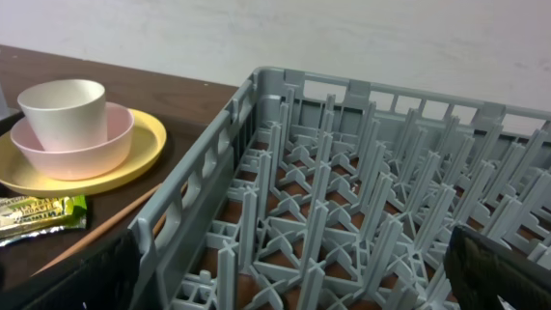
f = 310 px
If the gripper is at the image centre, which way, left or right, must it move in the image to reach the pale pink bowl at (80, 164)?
Left.
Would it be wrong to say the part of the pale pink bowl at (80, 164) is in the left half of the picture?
No.
